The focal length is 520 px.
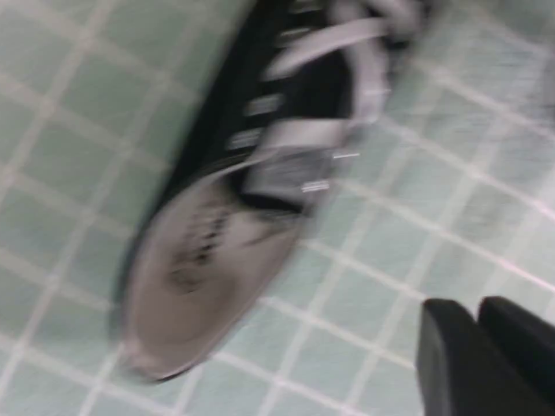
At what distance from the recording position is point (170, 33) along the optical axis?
11.28 inches

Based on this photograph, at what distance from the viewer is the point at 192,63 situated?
0.949 ft

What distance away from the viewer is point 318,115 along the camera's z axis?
0.221 m

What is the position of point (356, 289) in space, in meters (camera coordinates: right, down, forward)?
(0.047, 0.048, 0.313)

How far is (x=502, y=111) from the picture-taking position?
0.320 metres

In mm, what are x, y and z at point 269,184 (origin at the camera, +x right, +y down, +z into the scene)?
(-4, -10, 220)

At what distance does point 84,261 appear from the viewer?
0.287 metres

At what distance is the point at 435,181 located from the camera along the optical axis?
316 millimetres

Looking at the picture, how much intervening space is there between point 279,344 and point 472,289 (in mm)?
122

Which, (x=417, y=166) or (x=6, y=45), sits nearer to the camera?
(x=6, y=45)

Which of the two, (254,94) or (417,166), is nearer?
(254,94)

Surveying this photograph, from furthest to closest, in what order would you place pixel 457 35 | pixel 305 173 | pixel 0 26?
pixel 457 35, pixel 0 26, pixel 305 173

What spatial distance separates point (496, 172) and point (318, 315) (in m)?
0.137

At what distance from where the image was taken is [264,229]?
0.811 feet

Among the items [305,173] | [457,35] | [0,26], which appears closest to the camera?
[305,173]

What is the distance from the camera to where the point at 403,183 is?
31.3 cm

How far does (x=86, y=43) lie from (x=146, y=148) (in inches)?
2.51

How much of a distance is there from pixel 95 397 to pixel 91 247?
86 millimetres

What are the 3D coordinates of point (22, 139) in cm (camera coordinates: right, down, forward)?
(-13.7, -3.7, 27.9)

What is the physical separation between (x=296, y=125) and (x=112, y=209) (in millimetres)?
125

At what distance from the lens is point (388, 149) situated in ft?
1.017

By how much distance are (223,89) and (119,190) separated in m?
0.090

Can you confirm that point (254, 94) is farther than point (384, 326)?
No
